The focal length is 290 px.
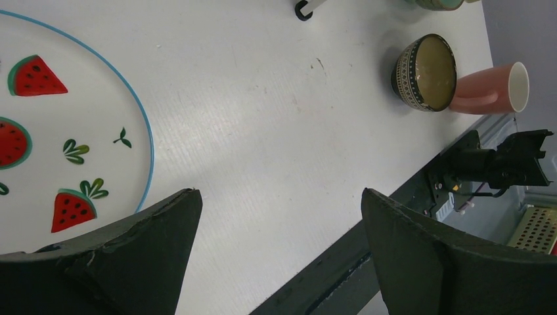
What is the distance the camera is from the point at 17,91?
0.708 ft

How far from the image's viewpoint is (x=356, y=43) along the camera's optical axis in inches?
16.30

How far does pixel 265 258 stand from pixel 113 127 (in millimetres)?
216

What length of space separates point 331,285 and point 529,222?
661 millimetres

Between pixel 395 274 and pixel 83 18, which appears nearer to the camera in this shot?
pixel 395 274

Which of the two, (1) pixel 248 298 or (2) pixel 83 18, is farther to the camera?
(1) pixel 248 298

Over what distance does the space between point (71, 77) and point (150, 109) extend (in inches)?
2.58

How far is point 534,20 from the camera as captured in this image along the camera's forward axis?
598mm

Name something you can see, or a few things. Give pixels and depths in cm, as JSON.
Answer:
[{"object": "pink cup", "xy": [489, 88], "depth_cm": 46.6}]

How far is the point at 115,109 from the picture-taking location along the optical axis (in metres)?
0.250

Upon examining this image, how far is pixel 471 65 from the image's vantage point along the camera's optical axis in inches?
23.22

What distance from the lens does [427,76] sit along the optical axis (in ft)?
1.385

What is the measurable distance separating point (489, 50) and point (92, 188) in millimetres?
783

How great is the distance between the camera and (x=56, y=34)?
0.228m

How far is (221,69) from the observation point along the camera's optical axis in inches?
12.16

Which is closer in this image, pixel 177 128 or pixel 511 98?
pixel 177 128

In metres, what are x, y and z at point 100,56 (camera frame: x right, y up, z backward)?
(-0.157, 0.090, -0.243)

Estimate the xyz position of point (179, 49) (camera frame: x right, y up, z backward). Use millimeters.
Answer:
(-104, 113, -286)
